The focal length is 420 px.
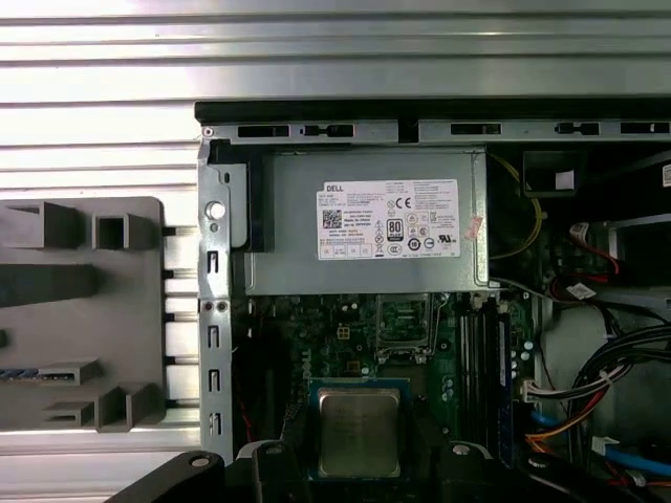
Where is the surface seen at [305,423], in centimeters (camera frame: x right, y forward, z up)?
(-1.0, 13.6, -5.5)

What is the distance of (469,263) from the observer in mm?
227

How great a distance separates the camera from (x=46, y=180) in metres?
0.383

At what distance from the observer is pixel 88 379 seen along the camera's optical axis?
36.0 centimetres

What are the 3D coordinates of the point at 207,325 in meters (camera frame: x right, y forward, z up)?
(-0.065, 0.210, -0.035)

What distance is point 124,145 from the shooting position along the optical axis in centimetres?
38.4

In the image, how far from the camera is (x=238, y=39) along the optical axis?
0.388 metres

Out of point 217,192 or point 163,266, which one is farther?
point 163,266

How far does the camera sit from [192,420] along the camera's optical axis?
37.8 cm

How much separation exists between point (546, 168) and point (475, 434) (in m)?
0.244

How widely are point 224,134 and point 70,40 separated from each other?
29.2cm

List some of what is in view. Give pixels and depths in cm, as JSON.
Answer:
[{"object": "socket", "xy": [404, 320], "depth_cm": 36.7}, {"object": "cpu", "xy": [359, 430], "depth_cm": 14.8}]

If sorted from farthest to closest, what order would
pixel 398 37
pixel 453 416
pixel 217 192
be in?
pixel 398 37 → pixel 453 416 → pixel 217 192

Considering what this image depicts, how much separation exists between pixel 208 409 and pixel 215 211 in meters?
0.101

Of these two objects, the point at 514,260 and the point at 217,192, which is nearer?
the point at 217,192

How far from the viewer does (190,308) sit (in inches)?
15.02

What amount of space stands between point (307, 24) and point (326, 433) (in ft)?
1.221

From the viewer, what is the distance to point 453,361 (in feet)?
1.204
